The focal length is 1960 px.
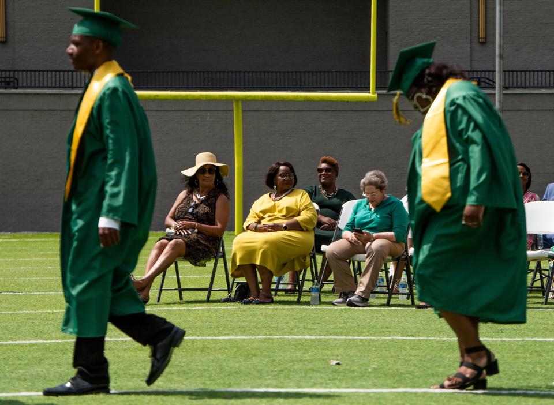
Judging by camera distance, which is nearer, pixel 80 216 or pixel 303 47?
pixel 80 216

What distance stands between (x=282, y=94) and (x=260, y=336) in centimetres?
940

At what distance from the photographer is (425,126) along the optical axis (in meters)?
9.84

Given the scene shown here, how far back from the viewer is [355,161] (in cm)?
5434

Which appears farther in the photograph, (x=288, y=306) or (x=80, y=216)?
(x=288, y=306)

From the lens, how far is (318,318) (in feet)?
53.8

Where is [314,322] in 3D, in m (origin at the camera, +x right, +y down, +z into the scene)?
(0.31, 0.97, 15.90)

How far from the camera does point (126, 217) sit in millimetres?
9219

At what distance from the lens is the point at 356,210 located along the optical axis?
64.6 feet

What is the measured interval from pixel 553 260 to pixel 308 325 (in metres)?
4.45

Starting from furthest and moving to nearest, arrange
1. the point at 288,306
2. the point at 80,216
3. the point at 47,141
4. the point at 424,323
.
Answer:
the point at 47,141 > the point at 288,306 > the point at 424,323 > the point at 80,216

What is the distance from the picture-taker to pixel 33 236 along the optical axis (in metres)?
50.4

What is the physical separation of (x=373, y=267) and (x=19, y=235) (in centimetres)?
3426

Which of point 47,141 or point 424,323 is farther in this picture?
point 47,141

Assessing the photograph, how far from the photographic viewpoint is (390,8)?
56.7 meters

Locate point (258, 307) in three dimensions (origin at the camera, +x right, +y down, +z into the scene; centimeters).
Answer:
(-18, 98, 1831)

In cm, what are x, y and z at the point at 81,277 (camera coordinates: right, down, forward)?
(-93, 36, 934)

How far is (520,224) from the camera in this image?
380 inches

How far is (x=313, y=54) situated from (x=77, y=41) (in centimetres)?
5055

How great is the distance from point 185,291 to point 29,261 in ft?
33.9

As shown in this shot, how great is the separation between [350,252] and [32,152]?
115 ft

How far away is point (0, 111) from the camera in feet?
175

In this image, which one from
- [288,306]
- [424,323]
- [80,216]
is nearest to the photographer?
[80,216]
